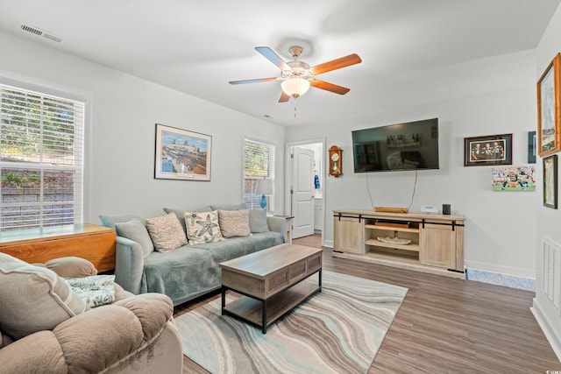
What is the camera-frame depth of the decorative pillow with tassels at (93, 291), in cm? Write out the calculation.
Opposite edges: (66, 282), (115, 276)
Actual span across the line of sight: about 27.9 cm
Span in the image = sqrt((115 - 66)^2 + (282 - 276)^2) = 49 px
Focal length: about 260 px
Distance from the camera = focal length * actual span / span in the image = 260 * 27.9 / 49 = 148.0 cm
